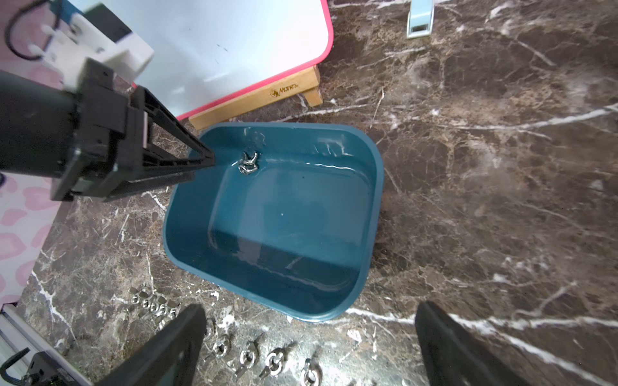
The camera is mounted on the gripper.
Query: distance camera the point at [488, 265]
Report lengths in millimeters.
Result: That's 191 millimeters.
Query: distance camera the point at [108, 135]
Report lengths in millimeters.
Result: That's 135 millimeters.
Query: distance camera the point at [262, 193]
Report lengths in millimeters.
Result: That's 297 millimeters.
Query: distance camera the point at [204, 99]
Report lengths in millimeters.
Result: That's 304 millimeters.
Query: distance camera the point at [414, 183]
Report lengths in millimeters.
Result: That's 232 millimeters.
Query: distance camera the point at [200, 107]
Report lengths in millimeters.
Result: That's 313 millimeters.
